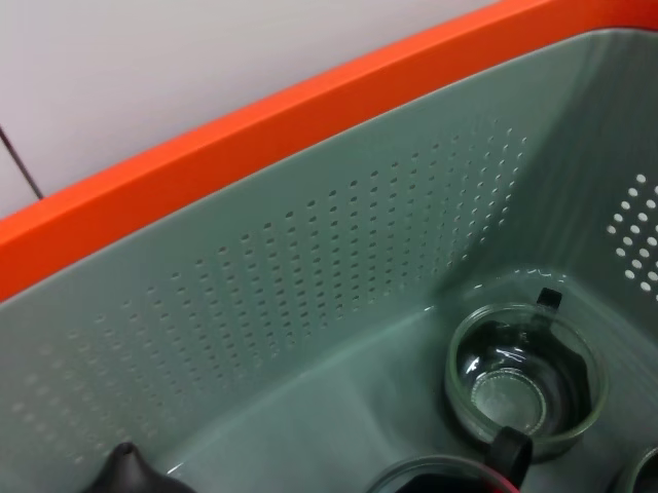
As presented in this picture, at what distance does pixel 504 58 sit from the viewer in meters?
0.249

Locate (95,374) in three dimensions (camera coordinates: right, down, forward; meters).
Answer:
(-0.089, 0.049, 0.249)

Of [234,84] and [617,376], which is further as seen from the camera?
[617,376]

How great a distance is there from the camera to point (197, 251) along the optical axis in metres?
0.232

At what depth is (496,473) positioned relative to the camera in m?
0.244

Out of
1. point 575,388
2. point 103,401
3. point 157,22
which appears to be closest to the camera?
point 157,22

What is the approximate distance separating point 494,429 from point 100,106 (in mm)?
218

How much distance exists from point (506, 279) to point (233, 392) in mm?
178

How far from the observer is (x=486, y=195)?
321 millimetres

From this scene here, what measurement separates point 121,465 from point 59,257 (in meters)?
0.131

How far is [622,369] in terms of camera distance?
0.348m

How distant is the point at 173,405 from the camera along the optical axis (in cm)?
29.9

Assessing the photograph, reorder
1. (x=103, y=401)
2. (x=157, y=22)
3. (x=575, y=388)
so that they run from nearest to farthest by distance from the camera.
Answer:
(x=157, y=22) < (x=103, y=401) < (x=575, y=388)

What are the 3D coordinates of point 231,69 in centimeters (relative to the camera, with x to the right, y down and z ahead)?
(-3.4, -6.9, 23.8)

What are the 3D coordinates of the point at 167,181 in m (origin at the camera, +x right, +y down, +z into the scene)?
(-0.050, -0.022, 0.202)

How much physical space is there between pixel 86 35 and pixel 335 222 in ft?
0.391

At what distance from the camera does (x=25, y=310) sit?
206mm

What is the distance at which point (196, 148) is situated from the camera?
20.1cm

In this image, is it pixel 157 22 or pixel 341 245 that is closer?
pixel 157 22

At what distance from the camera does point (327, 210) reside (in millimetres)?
258

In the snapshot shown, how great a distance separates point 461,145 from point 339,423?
0.530 ft

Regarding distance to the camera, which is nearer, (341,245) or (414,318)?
(341,245)

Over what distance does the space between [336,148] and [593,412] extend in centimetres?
17.4
